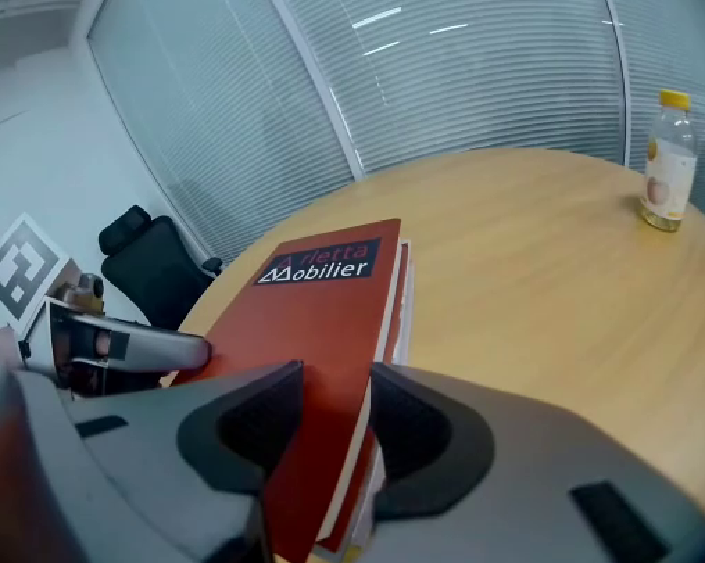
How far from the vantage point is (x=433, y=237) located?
28.4cm

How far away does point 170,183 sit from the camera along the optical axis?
84.0cm

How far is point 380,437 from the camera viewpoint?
9.5cm

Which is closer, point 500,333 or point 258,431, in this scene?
point 258,431

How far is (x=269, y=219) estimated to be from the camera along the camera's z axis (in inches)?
36.07

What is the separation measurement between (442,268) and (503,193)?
8.34 inches

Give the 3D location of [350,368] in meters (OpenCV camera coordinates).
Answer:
(-0.001, 0.049, 0.116)

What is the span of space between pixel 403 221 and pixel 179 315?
1276mm

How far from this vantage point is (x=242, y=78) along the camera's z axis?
1.595 ft

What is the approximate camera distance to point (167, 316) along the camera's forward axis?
3.026 ft

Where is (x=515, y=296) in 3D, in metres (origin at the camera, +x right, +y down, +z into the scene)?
(0.155, 0.017, 0.176)

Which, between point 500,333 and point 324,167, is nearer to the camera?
point 500,333

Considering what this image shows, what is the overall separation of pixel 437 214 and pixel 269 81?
0.745m

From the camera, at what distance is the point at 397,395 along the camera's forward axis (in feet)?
0.272

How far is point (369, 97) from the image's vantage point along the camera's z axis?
518 mm

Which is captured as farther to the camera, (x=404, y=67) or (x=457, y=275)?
(x=404, y=67)

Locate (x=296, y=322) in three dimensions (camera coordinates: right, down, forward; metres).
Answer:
(-0.038, 0.029, 0.140)

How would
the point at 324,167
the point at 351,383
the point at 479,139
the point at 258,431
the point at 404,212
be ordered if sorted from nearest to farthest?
the point at 258,431 → the point at 351,383 → the point at 404,212 → the point at 479,139 → the point at 324,167

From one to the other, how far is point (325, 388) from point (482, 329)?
0.140m

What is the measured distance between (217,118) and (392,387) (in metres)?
1.045

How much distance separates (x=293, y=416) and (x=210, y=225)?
1.259 metres

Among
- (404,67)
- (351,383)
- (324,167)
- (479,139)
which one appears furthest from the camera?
(324,167)

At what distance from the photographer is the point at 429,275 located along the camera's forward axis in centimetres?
23.7
